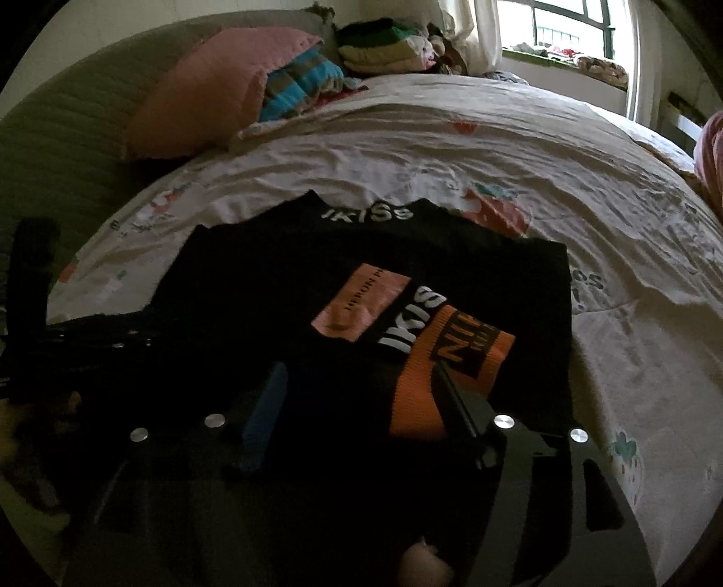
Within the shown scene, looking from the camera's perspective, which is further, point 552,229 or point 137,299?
point 137,299

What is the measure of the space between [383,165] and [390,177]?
0.037m

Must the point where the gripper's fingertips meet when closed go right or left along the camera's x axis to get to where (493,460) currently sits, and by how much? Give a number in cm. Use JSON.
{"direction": "right", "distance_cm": 3.5}

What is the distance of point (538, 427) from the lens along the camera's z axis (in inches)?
4.49

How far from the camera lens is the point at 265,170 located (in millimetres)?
406

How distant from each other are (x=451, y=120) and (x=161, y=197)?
2.084ft

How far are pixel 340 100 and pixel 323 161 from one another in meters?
0.603

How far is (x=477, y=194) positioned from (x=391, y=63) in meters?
1.524

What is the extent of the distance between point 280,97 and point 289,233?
53.7 centimetres

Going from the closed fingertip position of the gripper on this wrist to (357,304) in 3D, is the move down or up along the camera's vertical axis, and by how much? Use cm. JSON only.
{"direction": "up", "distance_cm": 3.1}

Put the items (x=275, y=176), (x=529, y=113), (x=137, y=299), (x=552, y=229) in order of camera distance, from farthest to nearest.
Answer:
(x=529, y=113) → (x=275, y=176) → (x=137, y=299) → (x=552, y=229)

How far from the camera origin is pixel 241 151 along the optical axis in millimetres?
513

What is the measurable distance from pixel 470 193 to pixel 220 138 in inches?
23.16

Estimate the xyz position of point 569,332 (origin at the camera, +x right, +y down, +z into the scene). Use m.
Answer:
(0.136, 0.024, 0.141)

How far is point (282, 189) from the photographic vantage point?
0.352m

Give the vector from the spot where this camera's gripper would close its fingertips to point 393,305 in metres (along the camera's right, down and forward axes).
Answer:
(0.021, -0.030, 0.051)

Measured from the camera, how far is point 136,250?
13.14 inches

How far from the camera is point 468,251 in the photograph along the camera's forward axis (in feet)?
0.688

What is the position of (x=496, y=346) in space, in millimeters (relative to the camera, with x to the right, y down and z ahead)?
(79, 29, 144)

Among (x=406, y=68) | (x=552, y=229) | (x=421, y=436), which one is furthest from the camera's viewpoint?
(x=406, y=68)

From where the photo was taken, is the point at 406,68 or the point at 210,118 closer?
the point at 210,118

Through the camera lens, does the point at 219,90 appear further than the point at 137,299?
Yes

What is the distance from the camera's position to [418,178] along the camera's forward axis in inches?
12.87

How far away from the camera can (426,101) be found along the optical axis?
2.117ft

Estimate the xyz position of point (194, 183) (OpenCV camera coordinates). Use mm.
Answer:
(-340, -233, 464)

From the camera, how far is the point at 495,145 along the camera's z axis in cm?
35.2

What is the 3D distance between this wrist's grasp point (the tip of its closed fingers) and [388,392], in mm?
20
